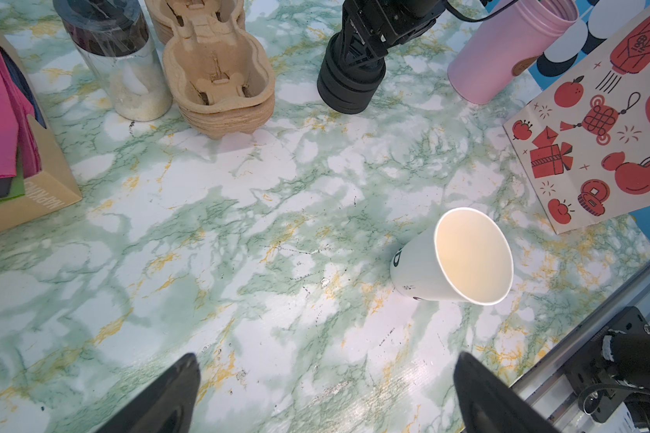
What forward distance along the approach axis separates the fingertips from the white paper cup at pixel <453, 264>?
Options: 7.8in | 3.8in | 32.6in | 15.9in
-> 7.8in
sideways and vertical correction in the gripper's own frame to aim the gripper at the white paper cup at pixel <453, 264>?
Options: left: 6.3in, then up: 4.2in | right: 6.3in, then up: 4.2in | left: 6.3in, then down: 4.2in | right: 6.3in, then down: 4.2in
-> right: 6.3in, then down: 4.2in
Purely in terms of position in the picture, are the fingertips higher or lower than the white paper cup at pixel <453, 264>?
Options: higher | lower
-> lower
